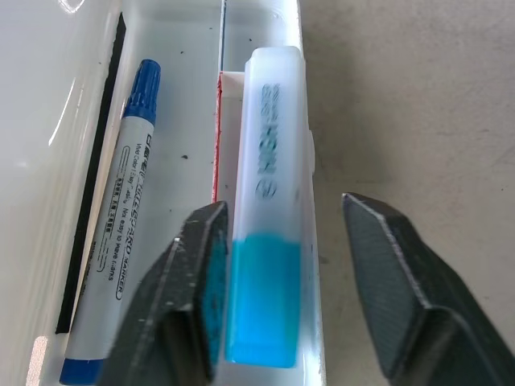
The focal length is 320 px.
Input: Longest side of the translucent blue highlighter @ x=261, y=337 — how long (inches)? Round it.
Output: approximately 5 in
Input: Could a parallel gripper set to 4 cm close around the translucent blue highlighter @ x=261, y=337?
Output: yes
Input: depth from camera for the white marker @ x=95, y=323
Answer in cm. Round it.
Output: approximately 10 cm
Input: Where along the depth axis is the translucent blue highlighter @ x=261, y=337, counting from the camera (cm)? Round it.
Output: approximately 9 cm
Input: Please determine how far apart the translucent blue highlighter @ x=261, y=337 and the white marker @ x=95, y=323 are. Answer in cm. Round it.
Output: approximately 6 cm
